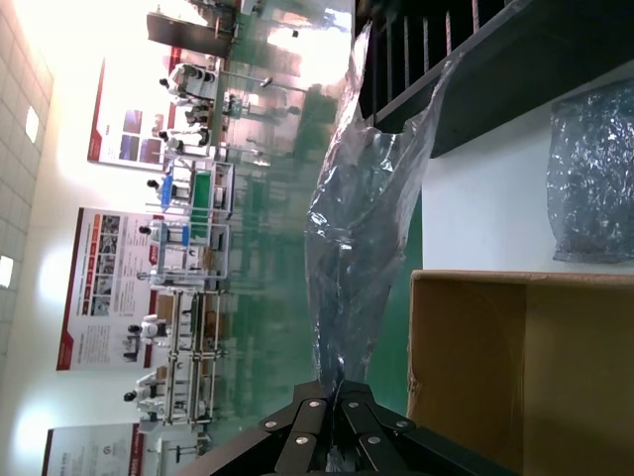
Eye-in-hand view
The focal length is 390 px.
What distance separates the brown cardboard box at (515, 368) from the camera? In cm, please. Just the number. 41
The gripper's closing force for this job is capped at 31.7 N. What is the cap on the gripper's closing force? The closing force is capped at 31.7 N.
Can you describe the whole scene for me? The view is turned on its side and shows a black gripper near a white surface with an open cardboard box, a piece of crinkly plastic packaging and a dark slotted object. Behind it is a large bright room with a shiny green floor, where several robots and metal-framed stands are lined up. Large posters hang on the white wall.
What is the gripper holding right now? A clear plastic bag.
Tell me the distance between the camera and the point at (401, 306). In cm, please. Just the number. 199
